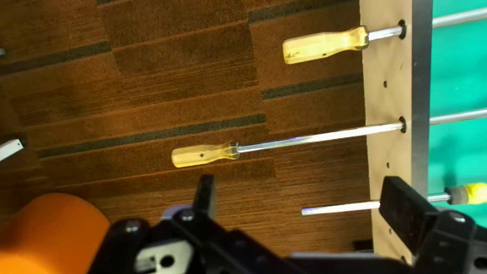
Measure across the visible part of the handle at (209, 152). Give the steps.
Real span ≈ 12.0 cm
Endpoints: (172, 158), (237, 149)
Span in pixels = sqrt((237 - 172)^2 + (158 - 149)^2) = 66 px
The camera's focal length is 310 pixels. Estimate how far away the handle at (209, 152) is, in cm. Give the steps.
Distance = focal length * real span / span in pixels = 310 * 12.0 / 66 = 56.4 cm
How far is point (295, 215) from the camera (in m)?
1.600
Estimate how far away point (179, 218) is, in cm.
11.3
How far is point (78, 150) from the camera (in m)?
1.602
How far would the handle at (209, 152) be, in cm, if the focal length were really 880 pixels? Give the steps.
Distance = focal length * real span / span in pixels = 880 * 12.0 / 66 = 160.0 cm
